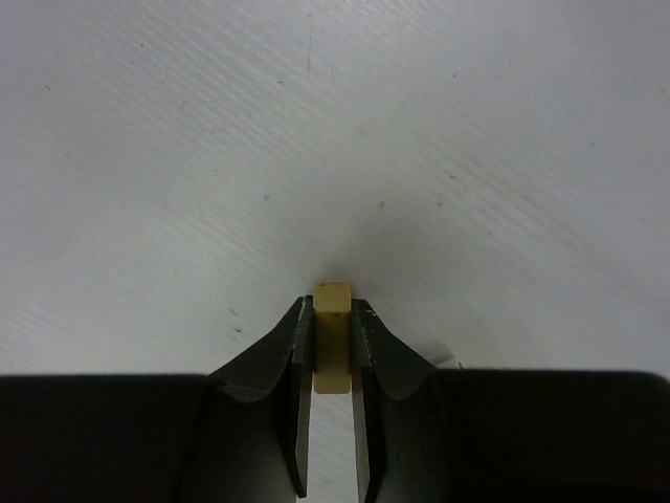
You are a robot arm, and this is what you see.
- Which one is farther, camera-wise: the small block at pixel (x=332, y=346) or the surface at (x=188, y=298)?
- The surface at (x=188, y=298), it's more distant.
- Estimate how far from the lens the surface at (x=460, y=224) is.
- It's 14.5cm away.
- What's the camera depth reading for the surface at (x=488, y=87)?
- I'd estimate 13.0cm.
